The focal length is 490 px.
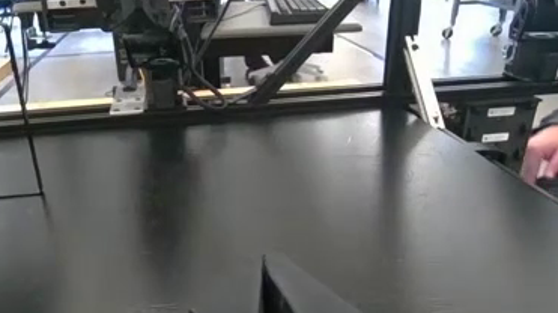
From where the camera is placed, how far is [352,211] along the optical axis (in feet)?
1.58

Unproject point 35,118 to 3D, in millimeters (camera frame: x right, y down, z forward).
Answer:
(-387, -62, 735)

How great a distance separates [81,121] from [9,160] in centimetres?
14.7

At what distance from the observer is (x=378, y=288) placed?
371 millimetres

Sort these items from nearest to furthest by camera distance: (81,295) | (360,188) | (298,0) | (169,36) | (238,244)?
1. (81,295)
2. (238,244)
3. (360,188)
4. (169,36)
5. (298,0)

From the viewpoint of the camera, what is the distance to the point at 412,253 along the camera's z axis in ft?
1.37

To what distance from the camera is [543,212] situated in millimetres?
481

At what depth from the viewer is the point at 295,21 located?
1217 mm

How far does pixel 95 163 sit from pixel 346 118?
36.8 cm

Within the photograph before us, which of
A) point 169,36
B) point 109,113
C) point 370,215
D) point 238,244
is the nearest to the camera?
point 238,244

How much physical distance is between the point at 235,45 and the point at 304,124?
1.827ft

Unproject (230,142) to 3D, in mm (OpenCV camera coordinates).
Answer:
(-66, -18, 653)

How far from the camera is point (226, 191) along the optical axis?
0.52 meters

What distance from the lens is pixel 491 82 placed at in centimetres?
88.4

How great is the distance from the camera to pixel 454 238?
1.435 feet

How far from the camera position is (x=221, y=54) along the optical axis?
1222 mm

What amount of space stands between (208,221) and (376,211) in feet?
0.53

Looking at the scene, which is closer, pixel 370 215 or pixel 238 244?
pixel 238 244

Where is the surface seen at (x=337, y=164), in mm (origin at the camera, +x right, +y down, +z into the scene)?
(67, 11, 588)

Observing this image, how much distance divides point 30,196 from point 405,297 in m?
0.40

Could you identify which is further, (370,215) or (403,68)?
(403,68)

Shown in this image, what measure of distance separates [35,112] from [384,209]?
1.922 ft

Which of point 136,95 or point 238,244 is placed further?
point 136,95
